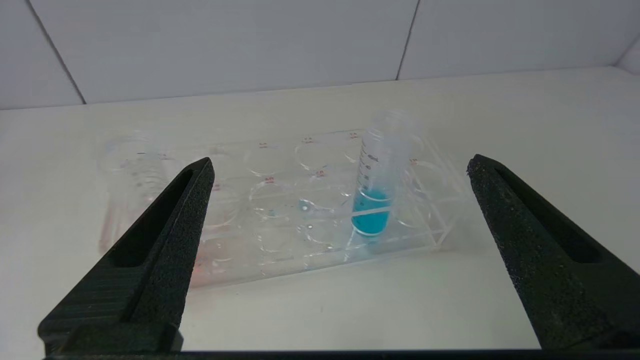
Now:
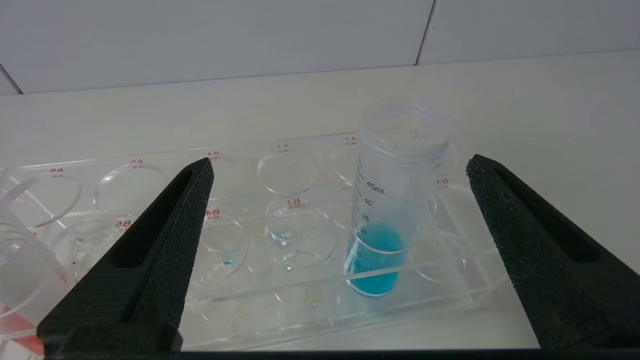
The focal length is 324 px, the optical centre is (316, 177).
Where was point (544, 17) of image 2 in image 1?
[495, 44]
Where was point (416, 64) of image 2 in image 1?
[396, 79]
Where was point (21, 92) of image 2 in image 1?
[85, 102]
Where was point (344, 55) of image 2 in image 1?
[341, 73]
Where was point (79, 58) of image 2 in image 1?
[135, 76]
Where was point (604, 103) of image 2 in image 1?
[541, 111]
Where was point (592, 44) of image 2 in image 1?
[535, 64]
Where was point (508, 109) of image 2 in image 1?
[468, 115]
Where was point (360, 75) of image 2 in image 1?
[354, 89]
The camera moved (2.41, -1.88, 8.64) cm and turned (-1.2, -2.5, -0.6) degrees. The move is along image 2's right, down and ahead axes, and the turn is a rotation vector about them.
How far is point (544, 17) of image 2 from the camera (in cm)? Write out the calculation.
In image 1: (495, 44)
Lens distortion: small
With the camera's turn undone = (495, 44) rotated by (1.2, 2.5, 0.6) degrees = (517, 34)
Disparity in x = 517 - 544 = -27 px
Pixels from centre = 517 - 316 = 201 px
Depth = (focal length * move right - pixels from centre * move ahead) / disparity = (324 * 2.41 - 201 * 8.64) / (-27) = (780.84 - 1736.64) / (-27) = -955.8 / (-27) = 35.4 cm
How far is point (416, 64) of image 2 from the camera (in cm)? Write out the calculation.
In image 1: (396, 79)
Lens distortion: small
With the camera's turn undone = (396, 79) rotated by (1.2, 2.5, 0.6) degrees = (413, 71)
Disparity in y = 71 - 64 = 7 px, too small to triangulate
Estimated depth: about 37.6 cm
